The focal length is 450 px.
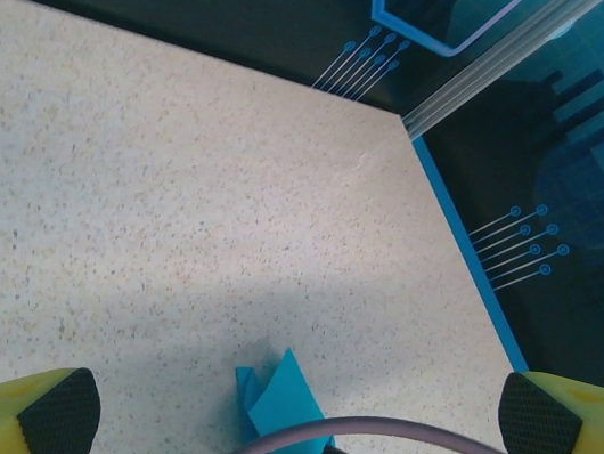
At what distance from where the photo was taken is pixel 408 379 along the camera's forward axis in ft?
1.80

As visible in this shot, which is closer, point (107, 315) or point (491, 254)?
point (107, 315)

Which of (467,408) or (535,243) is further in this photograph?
(535,243)

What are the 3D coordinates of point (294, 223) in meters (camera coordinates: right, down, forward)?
(-0.009, -0.005, 0.548)

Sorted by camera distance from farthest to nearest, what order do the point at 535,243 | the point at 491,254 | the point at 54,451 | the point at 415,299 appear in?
the point at 491,254, the point at 535,243, the point at 415,299, the point at 54,451

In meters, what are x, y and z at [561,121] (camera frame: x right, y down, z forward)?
(0.430, -0.175, 0.741)

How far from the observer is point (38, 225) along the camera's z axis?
352mm

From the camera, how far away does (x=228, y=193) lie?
0.50 meters

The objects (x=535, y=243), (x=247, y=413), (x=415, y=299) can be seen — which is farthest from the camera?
(x=535, y=243)

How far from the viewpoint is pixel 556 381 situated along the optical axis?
0.272 ft

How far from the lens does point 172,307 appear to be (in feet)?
1.29

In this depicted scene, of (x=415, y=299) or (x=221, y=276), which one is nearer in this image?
(x=221, y=276)

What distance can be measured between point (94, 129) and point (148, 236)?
0.12 m

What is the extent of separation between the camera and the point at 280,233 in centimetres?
52.4

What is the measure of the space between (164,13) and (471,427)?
0.65 metres

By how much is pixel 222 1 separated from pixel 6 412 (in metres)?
0.57

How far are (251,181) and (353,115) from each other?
1.023ft

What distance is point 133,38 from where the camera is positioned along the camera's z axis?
0.52m

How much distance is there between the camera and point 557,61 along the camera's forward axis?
0.74 metres

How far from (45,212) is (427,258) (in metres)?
0.54

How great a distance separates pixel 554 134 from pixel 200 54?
0.59 m

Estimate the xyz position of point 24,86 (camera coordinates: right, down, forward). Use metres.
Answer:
(-0.257, -0.130, 0.401)

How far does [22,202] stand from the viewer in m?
0.35
